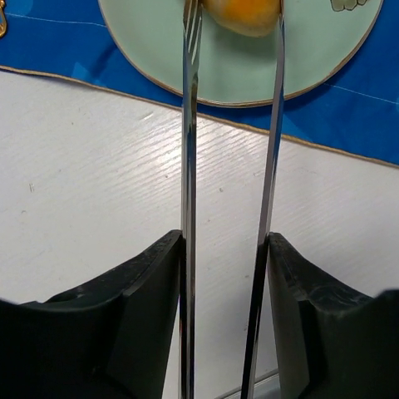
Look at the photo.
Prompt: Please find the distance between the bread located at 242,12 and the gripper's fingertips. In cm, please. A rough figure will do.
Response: 14

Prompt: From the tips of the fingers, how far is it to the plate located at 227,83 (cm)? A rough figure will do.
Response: 13

